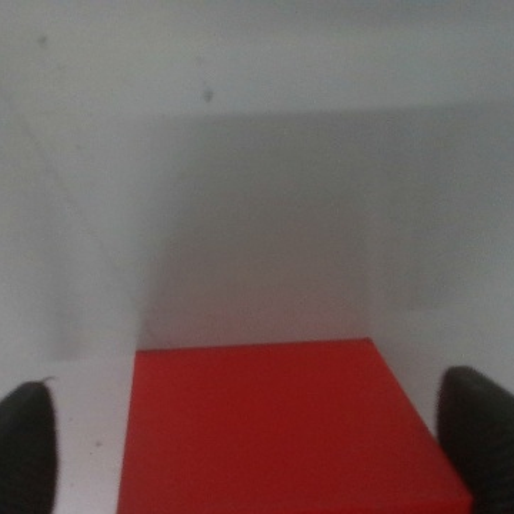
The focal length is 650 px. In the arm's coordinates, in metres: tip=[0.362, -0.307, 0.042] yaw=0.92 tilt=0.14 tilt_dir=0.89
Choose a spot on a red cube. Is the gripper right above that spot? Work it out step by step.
Red cube: pixel (284, 430)
Spot straight below the gripper: (248, 425)
Error right in the picture ≈ 0.005 m
Error up in the picture ≈ 0.003 m
Picture right, in the arm's axes = (cos(yaw), sin(yaw)) = (cos(0.92), sin(0.92)) = (0.606, 0.796)
Picture up, in the arm's axes = (-sin(yaw), cos(yaw)) = (-0.796, 0.606)
Move = error right × picture right + error up × picture up = 0.005 × (0.606, 0.796) + 0.003 × (-0.796, 0.606) = (0.001, 0.006) m
Goal = tip + move = (0.362, -0.307) + (0.001, 0.006) = (0.363, -0.301) m
Distance to move = √(0.001² + 0.006²) = 0.006 m
Lined up (within 0.02 m)? 0.006 < 0.02, so yes
